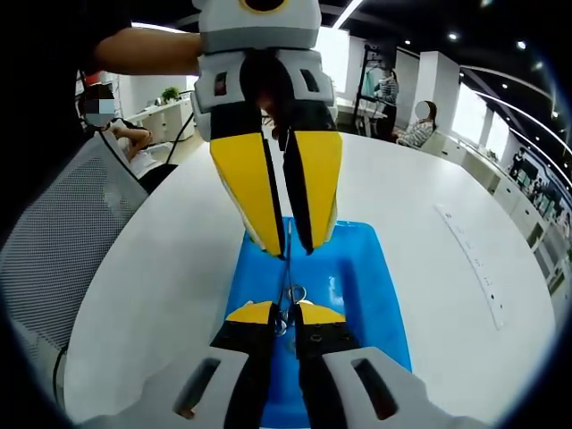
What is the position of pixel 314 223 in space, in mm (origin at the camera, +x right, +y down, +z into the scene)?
(10, 2, 68)

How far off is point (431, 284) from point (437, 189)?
338 millimetres

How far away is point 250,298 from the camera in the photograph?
16.4cm

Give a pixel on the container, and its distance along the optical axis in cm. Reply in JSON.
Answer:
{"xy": [357, 286], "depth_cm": 17.4}

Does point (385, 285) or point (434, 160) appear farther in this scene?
point (434, 160)

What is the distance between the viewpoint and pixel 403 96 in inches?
114.53

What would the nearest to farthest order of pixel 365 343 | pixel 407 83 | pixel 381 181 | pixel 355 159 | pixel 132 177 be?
pixel 365 343 → pixel 132 177 → pixel 381 181 → pixel 355 159 → pixel 407 83

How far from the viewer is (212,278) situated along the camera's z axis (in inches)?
7.04

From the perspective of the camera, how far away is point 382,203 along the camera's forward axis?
1.003 feet

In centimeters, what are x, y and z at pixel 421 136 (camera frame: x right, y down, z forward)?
(136.4, -83.9, 143.3)

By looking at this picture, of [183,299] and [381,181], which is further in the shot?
[381,181]

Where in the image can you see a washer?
(297, 293)

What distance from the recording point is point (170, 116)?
8.208 feet

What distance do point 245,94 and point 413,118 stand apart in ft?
15.239

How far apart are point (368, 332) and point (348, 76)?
4.412 metres

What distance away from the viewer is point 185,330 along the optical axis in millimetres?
132

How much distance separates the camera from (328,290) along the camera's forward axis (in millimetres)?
176

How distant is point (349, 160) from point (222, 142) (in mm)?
429

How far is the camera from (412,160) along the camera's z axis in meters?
0.528
